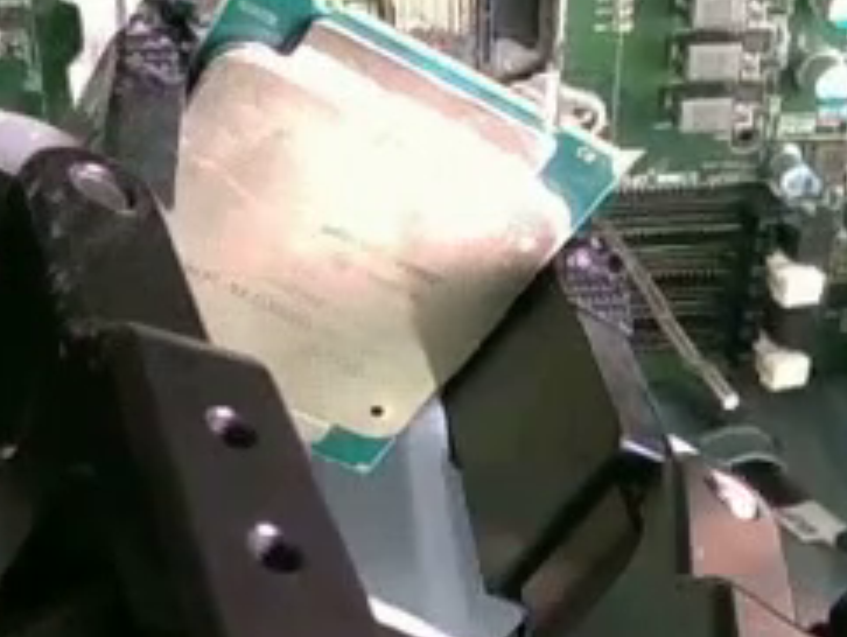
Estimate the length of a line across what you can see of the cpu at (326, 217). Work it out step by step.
Actual size ~ 4.0 cm
Opposite edges: (179, 129), (497, 320)
Size in the image = sqrt((497 - 179)**2 + (320 - 129)**2) = 371 px
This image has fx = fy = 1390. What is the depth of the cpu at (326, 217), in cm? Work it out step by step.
Depth = focal length * actual size / size in the image = 1390 * 4.0 / 371 = 15.0 cm
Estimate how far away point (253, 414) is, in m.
0.09
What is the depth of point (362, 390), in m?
0.15
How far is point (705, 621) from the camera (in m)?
0.10
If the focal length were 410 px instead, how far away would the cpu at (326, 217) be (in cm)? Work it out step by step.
Depth = focal length * actual size / size in the image = 410 * 4.0 / 371 = 4.4 cm
